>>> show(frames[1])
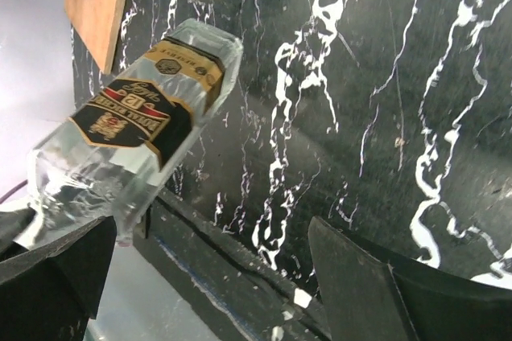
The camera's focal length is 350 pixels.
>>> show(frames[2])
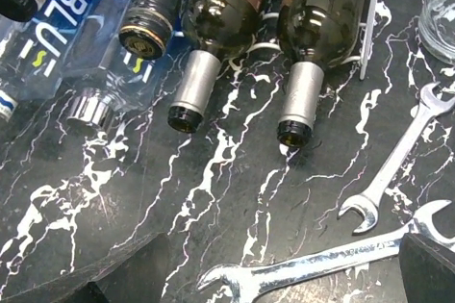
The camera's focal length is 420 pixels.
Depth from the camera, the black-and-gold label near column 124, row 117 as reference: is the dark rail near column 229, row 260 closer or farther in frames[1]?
farther

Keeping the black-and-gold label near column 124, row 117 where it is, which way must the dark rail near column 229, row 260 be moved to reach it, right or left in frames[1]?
left

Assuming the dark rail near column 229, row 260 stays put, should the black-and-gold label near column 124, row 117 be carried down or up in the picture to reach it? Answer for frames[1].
down

